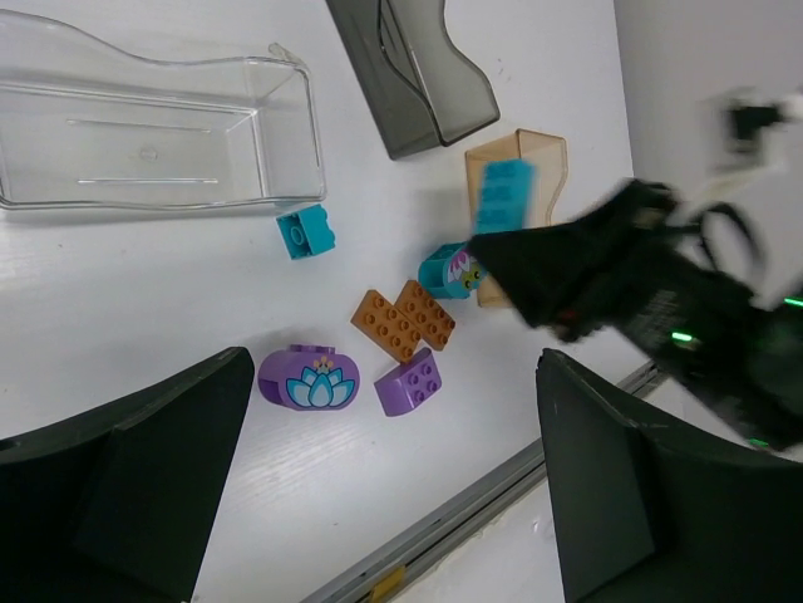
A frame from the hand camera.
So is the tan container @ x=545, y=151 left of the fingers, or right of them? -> right
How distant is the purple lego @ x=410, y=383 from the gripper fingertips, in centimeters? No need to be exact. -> 25
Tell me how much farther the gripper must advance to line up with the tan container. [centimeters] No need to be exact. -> 35
